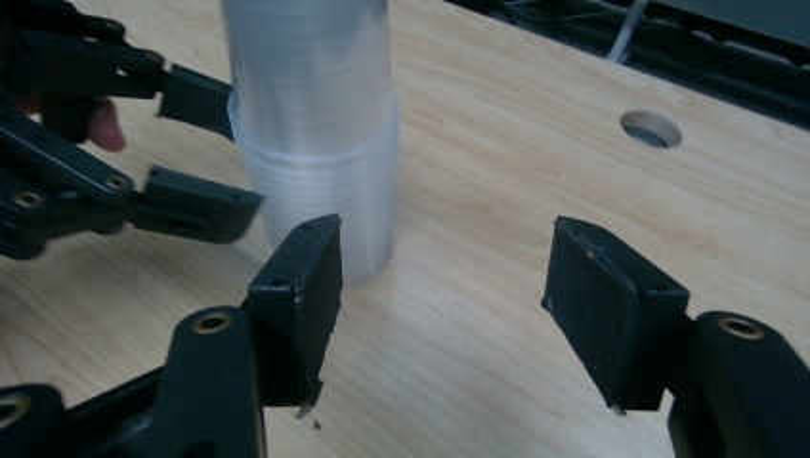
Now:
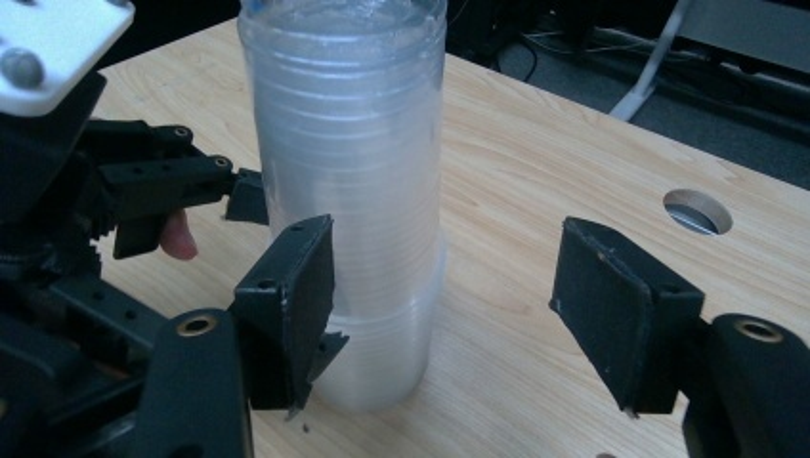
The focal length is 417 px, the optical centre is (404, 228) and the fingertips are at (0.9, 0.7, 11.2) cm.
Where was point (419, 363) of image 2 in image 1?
[384, 241]
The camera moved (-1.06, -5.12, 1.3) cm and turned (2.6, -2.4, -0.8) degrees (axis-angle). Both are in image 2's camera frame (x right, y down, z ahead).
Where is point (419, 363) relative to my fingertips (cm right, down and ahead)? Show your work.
Match in image 1: (384, 241)
Lens distortion: small
Without the rotation = (384, 241) rotated by (-2.6, 2.4, 0.8) degrees = (401, 260)
Parallax in y = 260 − 363 = -103 px
Pixels from centre = 260 − 228 = 32 px
Depth = (focal length × move down − pixels from centre × move ahead) ÷ parallax = (417 × (-5.12) − 32 × 1.3) ÷ (-103) = (-2135.04 − 41.6) ÷ (-103) = -2176.64 ÷ (-103) = 21.1 cm
Right of the camera = (x − centre x) × depth ÷ focal length = (419 − 404) × 21.1 ÷ 417 = 0.8 cm
Down from the camera = (y − centre y) × depth ÷ focal length = (363 − 228) × 21.1 ÷ 417 = 6.8 cm
From the fingertips = (right, down, depth) − fingertips = (0.8, 6.8, 21.1) − (0.9, 0.7, 11.2) = (-0.1, 6.1, 9.9) cm
Between the fingers? no
